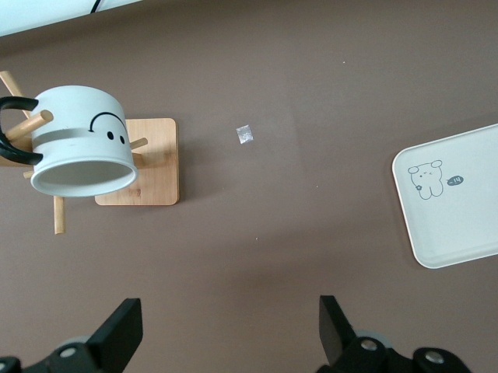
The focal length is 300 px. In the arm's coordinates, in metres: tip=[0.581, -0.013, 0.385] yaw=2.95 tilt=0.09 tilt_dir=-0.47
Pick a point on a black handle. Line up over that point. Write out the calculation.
Black handle: pixel (14, 155)
Where the gripper would land: (264, 210)
Gap right in the picture ≈ -0.193 m
Gap up in the picture ≈ 0.090 m
Picture right, in the arm's axes = (cos(yaw), sin(yaw)) = (cos(2.95), sin(2.95)) = (-0.982, 0.190)
Picture up, in the arm's axes = (-sin(yaw), cos(yaw)) = (-0.190, -0.982)
Move = gap right × picture right + gap up × picture up = -0.193 × (-0.982, 0.190) + 0.090 × (-0.190, -0.982) = (0.172, -0.125) m
Goal = tip + move = (0.581, -0.013) + (0.172, -0.125) = (0.753, -0.138) m
Length of the move = √(0.172² + (-0.125)²) = 0.213 m
Lined up before the move (within 0.02 m)? 0.213 ≥ 0.02, so no
